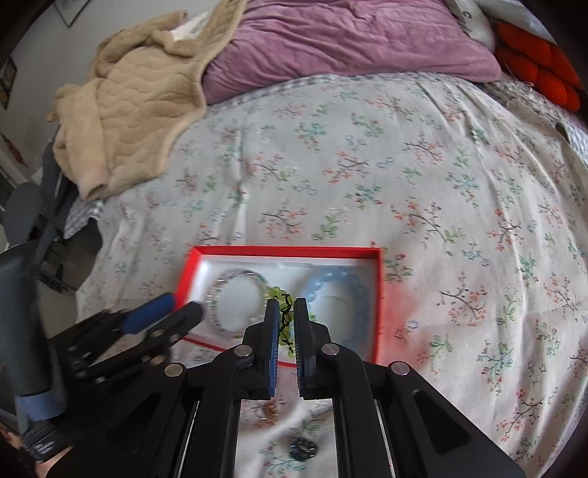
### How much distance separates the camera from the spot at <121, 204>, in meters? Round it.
0.45 meters

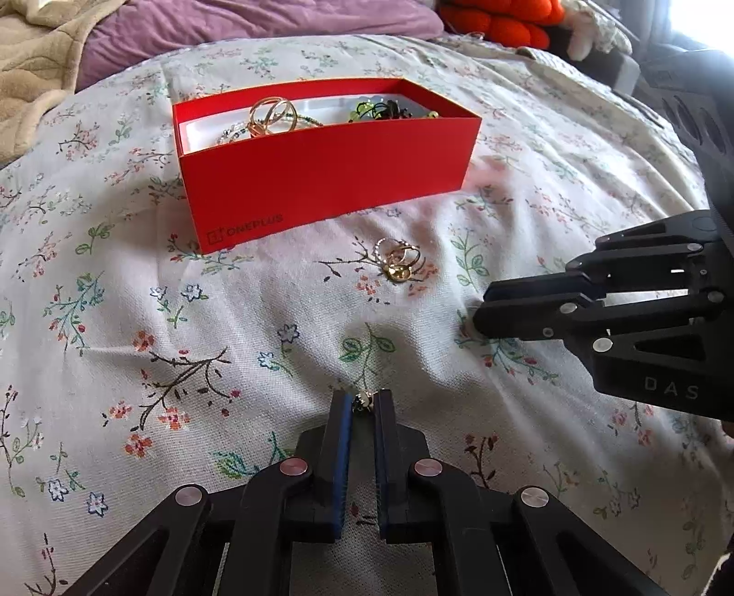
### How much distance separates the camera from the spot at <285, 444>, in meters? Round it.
0.10 meters

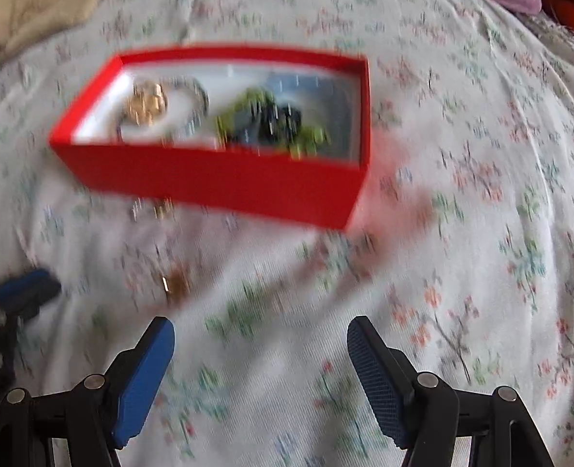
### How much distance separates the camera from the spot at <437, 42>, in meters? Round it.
0.24 meters

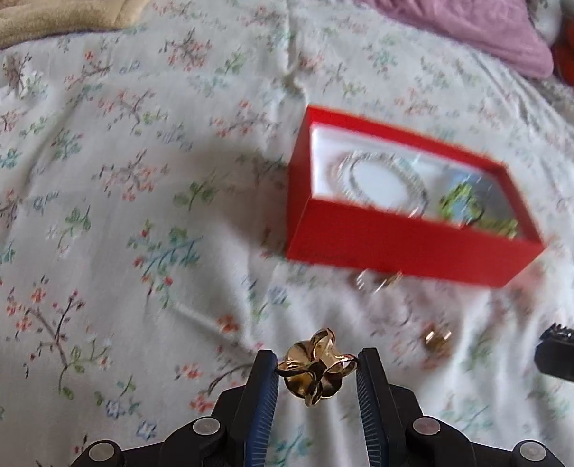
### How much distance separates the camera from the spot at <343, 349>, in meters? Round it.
0.18 meters

